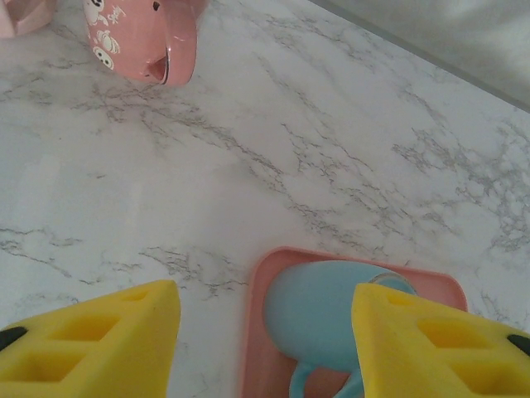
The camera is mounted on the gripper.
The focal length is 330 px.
Looking down the gripper's axis, the fingertips are behind the pink tray at (267,369) by 3.6 inches.
To center the blue mug at (308,302) on the tool axis, the gripper moves 1.1 inches to the right and 4.2 inches down.
I need to move sideways to line up with the pink mug at (144,39), and the move is 3.5 inches to the left.
In the wrist view, the vertical jog that puts the tool tip in line with the pink tray at (267,369) is 7.0 inches down.
From the viewpoint of this photo, the pink mug at (144,39) is 8.9 inches away.
In the camera picture, the jaws need to travel toward the pink mug at (144,39) by going up.
